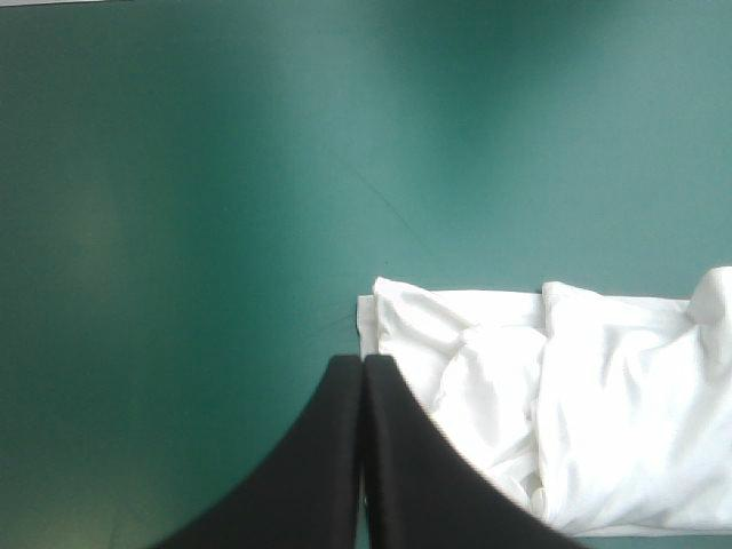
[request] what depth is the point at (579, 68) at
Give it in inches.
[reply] 21.3 inches, roughly.
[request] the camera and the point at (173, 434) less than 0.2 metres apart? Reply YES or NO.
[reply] NO
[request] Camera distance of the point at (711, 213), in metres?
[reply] Roughly 0.480 metres from the viewpoint.
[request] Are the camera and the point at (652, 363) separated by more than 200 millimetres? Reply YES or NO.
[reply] YES
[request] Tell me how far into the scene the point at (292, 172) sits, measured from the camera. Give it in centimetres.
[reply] Somewhere near 47.9 centimetres.
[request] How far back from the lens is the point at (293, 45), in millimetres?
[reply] Looks like 538 millimetres.
